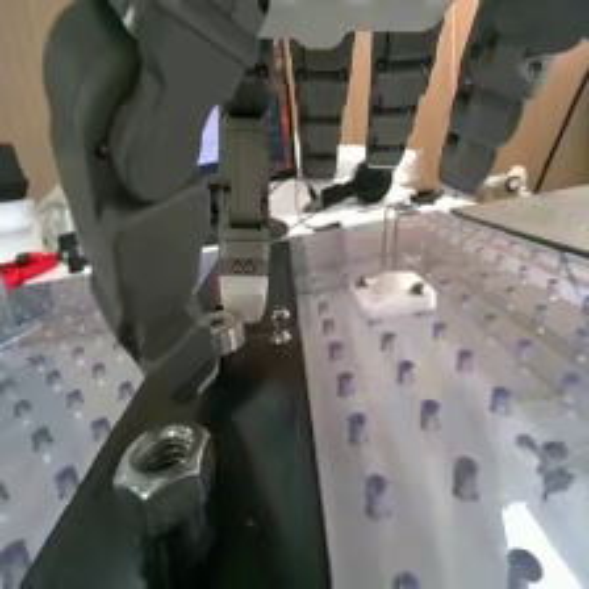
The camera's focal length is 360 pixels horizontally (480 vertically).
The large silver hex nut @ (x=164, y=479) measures 19 mm across.
